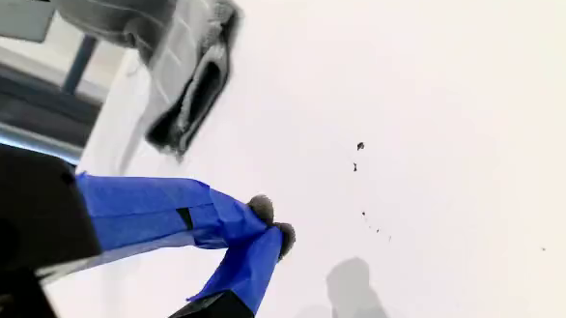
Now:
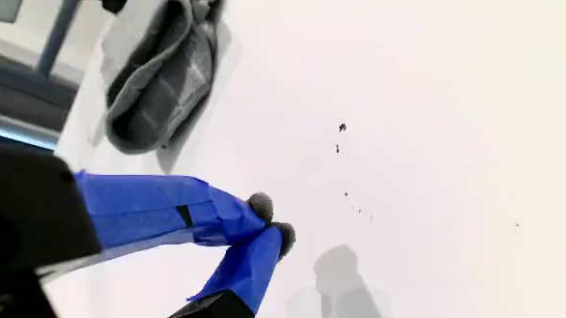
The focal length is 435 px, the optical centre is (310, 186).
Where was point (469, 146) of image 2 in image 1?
[485, 163]
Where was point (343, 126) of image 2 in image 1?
[361, 144]
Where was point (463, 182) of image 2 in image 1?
[479, 198]
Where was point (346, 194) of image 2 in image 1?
[363, 214]
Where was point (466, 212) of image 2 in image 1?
[482, 228]
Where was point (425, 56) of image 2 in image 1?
[441, 75]
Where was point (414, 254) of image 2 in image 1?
[430, 271]
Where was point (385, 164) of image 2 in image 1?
[401, 181]
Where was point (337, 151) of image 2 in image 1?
[354, 170]
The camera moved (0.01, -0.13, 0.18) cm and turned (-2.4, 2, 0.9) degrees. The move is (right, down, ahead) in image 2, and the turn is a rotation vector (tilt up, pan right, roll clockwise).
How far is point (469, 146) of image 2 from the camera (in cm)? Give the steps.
Same point in image 1: (485, 163)
Lens distortion: small
Without the rotation = (485, 163) rotated by (2.4, -2, -0.9) degrees = (468, 142)
Shift in y = 142 - 146 = -4 px, too small to triangulate
Depth by eye ≈ 12.4 cm
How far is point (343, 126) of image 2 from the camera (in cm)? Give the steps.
Same point in image 1: (361, 144)
Lens distortion: small
Without the rotation = (361, 144) rotated by (2.4, -2, -0.9) degrees = (345, 125)
Shift in x = 345 - 343 = 2 px, too small to triangulate
Depth by eye ≈ 16.5 cm
